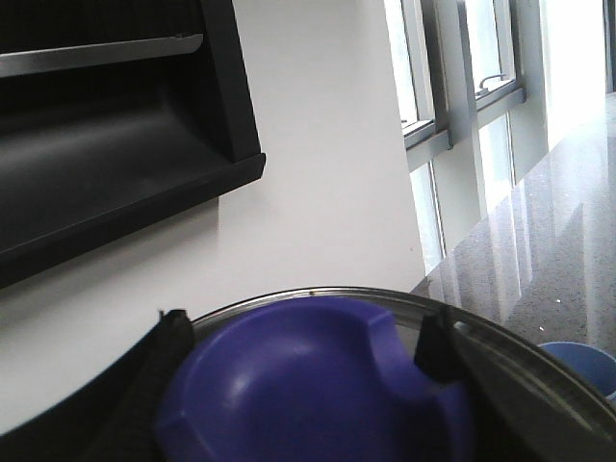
<question>How far is the spot at x=371, y=272 from where the picture was taken, in cm? Reply in plain English.</question>
<answer>Along the camera's viewing axis, the spot at x=371, y=272 is 69.6 cm out.</answer>
<question>How far is the spot at x=155, y=156 from where the picture was taken, in cm? Reply in plain English.</question>
<answer>The distance between the camera and the spot at x=155, y=156 comes out to 37.8 cm.</answer>
<question>How much is the distance from the spot at x=317, y=259 to the spot at x=371, y=272, in cm? Reply in plain English.</question>
<answer>As the crow flies, the spot at x=317, y=259 to the spot at x=371, y=272 is 13.0 cm.</answer>
